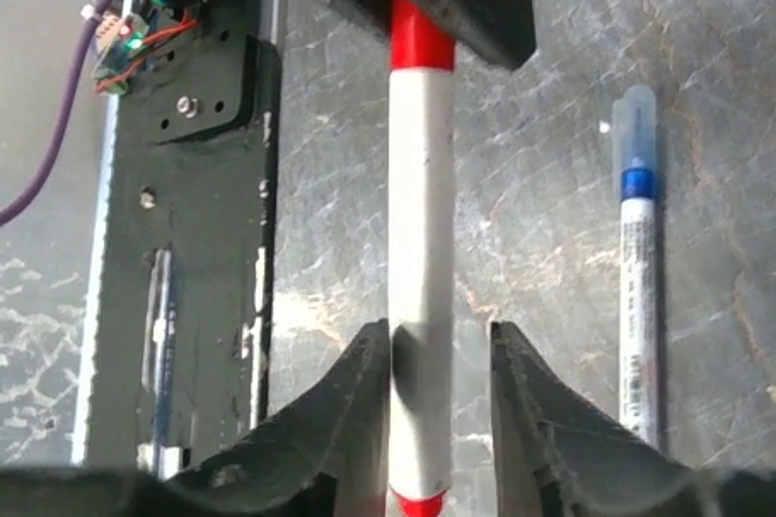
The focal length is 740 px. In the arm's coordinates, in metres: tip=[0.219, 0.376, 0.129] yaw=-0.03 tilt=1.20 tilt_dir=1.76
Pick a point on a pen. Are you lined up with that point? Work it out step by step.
Pen: at (637, 118)
Going straight down, the gripper lands at: (442, 336)
Gap right in the picture ≈ 0.016 m
Gap up in the picture ≈ 0.090 m
Picture right, in the arm's axes = (cos(yaw), sin(yaw)) = (cos(-0.03), sin(-0.03)) = (1.000, -0.030)
Picture up, in the arm's axes = (-sin(yaw), cos(yaw)) = (0.030, 1.000)
Move = gap right × picture right + gap up × picture up = 0.016 × (1.000, -0.030) + 0.090 × (0.030, 1.000) = (0.019, 0.090) m
New position = tip + move = (0.219, 0.376) + (0.019, 0.090) = (0.238, 0.466) m
Length of the move = √(0.019² + 0.090²) = 0.092 m
Lined up (within 0.02 m)? 0.092 ≥ 0.02, so no
